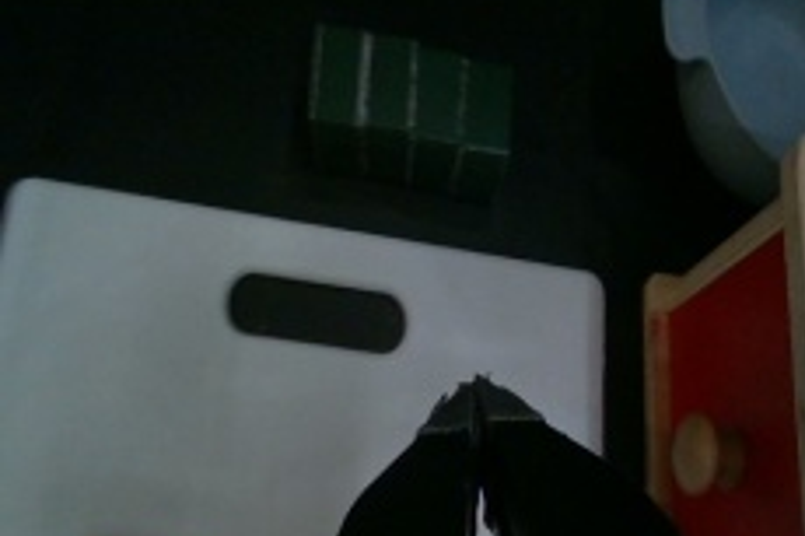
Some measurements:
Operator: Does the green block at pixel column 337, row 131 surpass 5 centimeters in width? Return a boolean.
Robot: False
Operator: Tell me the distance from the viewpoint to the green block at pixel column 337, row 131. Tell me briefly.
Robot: Maybe 23.0 centimeters.
